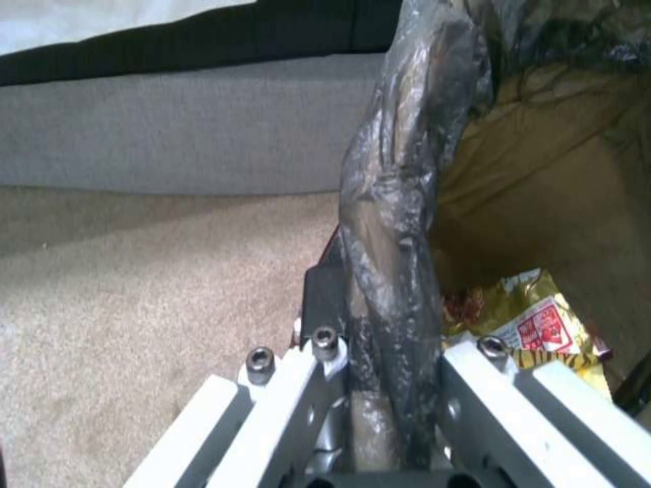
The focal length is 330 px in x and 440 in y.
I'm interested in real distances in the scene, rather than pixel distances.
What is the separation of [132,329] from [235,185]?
0.734 ft

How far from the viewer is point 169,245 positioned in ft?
1.691

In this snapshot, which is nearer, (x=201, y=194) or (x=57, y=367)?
(x=57, y=367)

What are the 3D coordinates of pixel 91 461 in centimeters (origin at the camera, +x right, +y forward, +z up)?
(-26.9, 37.7, -18.4)

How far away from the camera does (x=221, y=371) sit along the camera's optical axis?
442mm

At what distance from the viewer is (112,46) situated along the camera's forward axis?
39.1 cm

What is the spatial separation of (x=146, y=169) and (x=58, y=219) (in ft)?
0.488

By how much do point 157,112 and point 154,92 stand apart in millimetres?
24

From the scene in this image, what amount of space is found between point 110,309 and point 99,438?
13.1cm

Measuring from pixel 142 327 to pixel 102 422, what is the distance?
9.7 centimetres

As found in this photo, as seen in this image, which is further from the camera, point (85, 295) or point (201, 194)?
point (201, 194)

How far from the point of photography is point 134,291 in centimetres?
47.5

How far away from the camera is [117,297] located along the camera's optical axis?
46.8 cm

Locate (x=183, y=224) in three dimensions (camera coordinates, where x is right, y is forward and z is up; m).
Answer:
(-0.229, 0.536, 0.032)

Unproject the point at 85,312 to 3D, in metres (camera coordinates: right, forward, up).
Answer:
(-0.330, 0.452, -0.065)

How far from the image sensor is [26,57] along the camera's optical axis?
0.386m

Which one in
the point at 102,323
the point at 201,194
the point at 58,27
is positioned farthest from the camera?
the point at 201,194

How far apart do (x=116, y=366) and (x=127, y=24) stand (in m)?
0.319

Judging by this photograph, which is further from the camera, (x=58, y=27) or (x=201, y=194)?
(x=201, y=194)

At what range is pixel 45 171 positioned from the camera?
1.645 ft

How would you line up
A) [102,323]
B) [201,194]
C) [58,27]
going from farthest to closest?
[201,194]
[102,323]
[58,27]

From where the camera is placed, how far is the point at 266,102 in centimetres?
45.8

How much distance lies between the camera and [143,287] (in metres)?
0.479
